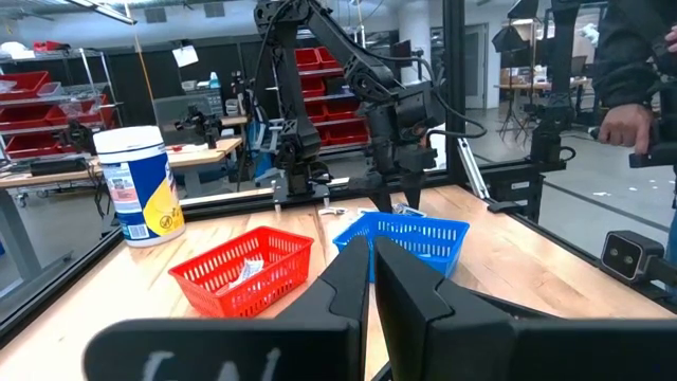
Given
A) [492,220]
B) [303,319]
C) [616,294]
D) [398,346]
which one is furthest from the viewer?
[492,220]

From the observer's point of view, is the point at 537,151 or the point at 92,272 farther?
the point at 537,151

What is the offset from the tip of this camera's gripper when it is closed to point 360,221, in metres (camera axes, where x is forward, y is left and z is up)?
(0.390, -0.017, -0.022)

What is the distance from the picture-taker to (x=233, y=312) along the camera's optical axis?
374 mm

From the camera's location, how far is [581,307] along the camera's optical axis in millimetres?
364

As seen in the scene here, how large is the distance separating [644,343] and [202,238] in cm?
69.9

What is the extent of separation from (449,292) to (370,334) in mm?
306

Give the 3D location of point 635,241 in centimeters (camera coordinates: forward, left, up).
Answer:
(39.3, -34.1, -5.6)

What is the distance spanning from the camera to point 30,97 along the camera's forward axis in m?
2.59

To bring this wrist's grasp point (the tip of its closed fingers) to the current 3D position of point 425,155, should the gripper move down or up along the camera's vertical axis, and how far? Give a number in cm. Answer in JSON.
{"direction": "up", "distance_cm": 8.4}

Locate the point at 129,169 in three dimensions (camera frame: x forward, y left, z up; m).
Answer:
(0.588, 0.366, 0.041)

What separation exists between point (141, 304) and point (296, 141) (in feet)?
1.31

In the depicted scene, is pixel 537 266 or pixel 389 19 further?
pixel 389 19

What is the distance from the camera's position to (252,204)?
775 millimetres

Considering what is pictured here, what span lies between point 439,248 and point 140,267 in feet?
1.60

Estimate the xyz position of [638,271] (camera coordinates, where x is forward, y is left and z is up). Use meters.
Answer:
(0.382, -0.335, -0.088)

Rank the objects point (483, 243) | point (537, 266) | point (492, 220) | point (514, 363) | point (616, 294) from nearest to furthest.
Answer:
1. point (514, 363)
2. point (616, 294)
3. point (537, 266)
4. point (483, 243)
5. point (492, 220)

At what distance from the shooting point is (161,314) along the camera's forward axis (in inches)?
17.05

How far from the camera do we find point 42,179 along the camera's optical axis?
1767mm

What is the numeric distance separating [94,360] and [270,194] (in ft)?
2.57

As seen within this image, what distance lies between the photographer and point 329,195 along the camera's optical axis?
778 mm

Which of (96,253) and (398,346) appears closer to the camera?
(398,346)

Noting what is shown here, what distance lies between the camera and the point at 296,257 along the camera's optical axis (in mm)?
439

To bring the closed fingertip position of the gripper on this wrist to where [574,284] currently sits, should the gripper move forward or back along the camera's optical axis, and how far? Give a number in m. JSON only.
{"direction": "forward", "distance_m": 0.294}

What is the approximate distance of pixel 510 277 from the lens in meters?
0.43

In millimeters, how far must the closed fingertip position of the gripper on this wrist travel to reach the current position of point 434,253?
389

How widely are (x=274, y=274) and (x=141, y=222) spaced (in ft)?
1.16
